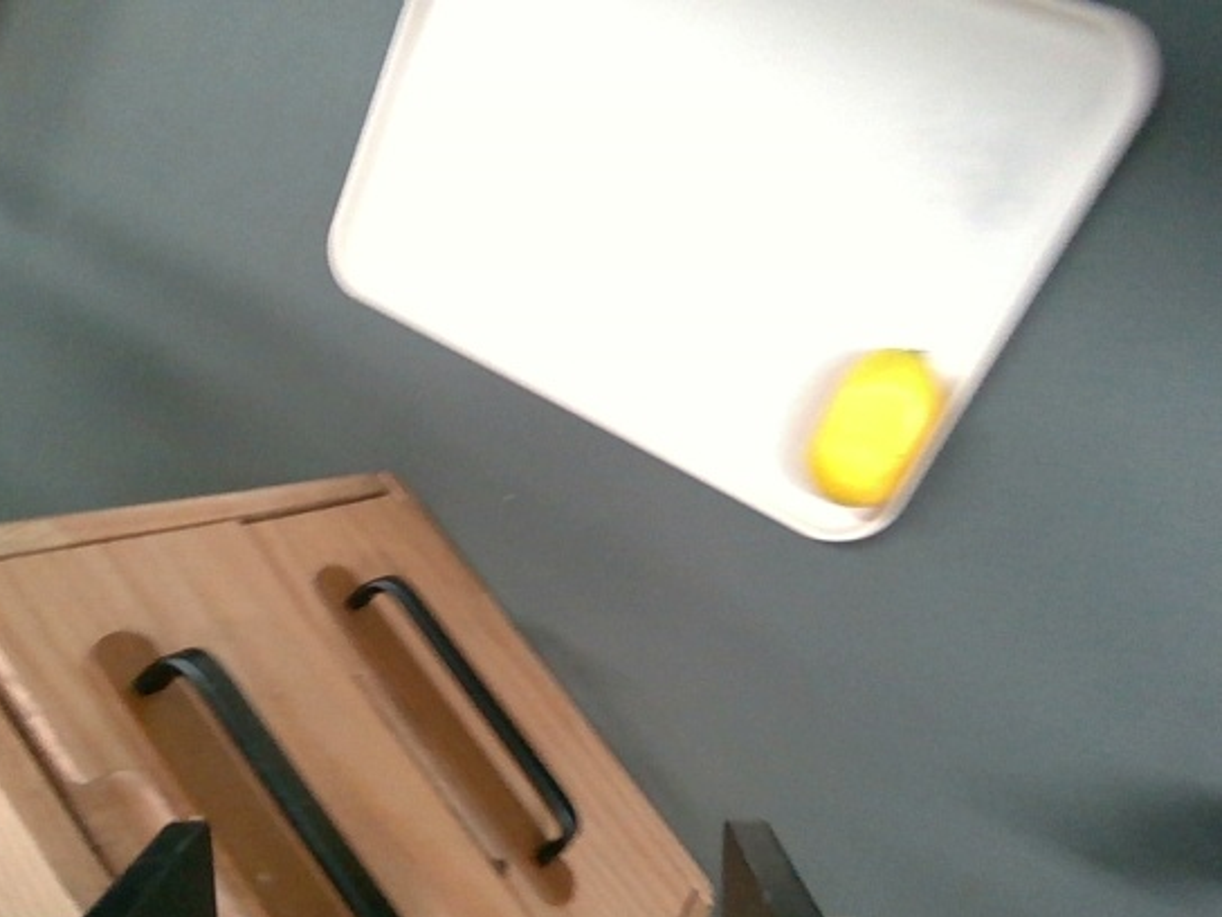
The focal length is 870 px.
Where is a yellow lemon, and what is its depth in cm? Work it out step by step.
Position in the image: (879, 416)
Edge pixels: (838, 500), (912, 352)
Size in pixels = √((912 − 838)² + (500 − 352)²) = 165 px
Physical size ≈ 7.8 cm
Depth = focal length × physical size ÷ size in pixels = 870 × 7.8 ÷ 165 = 41.1 cm
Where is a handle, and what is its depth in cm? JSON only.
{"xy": [192, 664], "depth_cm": 31.8}
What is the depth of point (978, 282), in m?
0.421
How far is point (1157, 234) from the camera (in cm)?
39.0
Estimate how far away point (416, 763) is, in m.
0.412
